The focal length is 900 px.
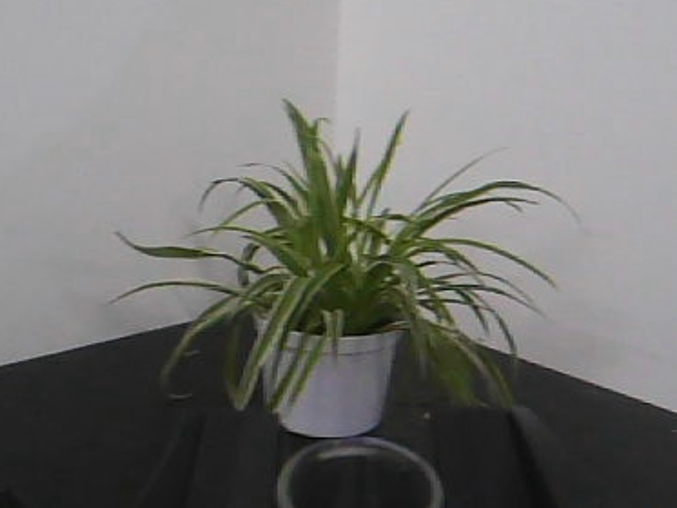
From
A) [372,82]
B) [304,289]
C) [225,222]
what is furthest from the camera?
[372,82]

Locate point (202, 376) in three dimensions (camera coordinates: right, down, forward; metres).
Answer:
(-0.176, 0.158, 1.172)

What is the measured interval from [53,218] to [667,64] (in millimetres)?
799

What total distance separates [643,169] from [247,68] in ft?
1.930

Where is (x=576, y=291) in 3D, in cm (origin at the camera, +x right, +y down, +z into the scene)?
(33.0, 5.1, 124.9)

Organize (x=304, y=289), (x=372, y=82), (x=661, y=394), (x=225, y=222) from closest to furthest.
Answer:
1. (x=304, y=289)
2. (x=661, y=394)
3. (x=225, y=222)
4. (x=372, y=82)

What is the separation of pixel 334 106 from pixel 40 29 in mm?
539

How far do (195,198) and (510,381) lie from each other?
0.525 metres

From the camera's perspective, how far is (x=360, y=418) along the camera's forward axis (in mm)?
1029

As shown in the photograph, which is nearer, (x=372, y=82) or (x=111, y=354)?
(x=111, y=354)

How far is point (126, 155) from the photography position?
1228 mm

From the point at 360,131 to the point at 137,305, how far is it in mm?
465

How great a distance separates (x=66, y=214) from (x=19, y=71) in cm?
19.3

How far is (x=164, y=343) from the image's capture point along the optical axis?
1.280 meters

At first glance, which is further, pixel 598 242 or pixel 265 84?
pixel 265 84

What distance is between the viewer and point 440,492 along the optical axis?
9.5cm

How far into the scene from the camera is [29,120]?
1.117m

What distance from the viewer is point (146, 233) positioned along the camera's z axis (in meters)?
1.279

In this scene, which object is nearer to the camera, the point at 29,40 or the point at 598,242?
the point at 29,40

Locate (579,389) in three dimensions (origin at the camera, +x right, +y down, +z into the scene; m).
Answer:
(0.328, 0.184, 1.228)

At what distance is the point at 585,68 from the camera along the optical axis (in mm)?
1187

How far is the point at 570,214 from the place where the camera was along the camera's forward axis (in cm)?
123.5

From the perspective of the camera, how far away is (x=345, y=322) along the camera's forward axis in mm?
995
